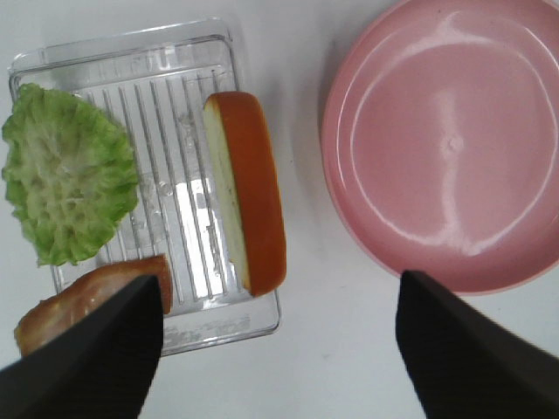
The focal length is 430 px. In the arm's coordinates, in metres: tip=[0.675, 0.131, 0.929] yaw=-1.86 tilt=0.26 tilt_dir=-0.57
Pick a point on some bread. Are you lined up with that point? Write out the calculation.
Bread: at (249, 191)
Going straight down, the gripper lands at: (263, 246)
Offset right in the image ≈ -0.007 m
Offset up in the image ≈ 0.024 m
Image right, in the arm's axes = (cos(yaw), sin(yaw)) = (cos(-1.86), sin(-1.86)) = (-0.285, -0.958)
Image up, in the arm's axes = (-sin(yaw), cos(yaw)) = (0.958, -0.285)
Move = offset right × image right + offset up × image up = -0.007 × (-0.285, -0.958) + 0.024 × (0.958, -0.285) = (0.025, 0.000) m
Target = tip + move = (0.675, 0.131) + (0.025, 0.000) = (0.700, 0.131) m
Length of the move = √(0.025² + 0.000²) = 0.025 m
Lined up (within 0.02 m)? 0.025 ≥ 0.02, so no
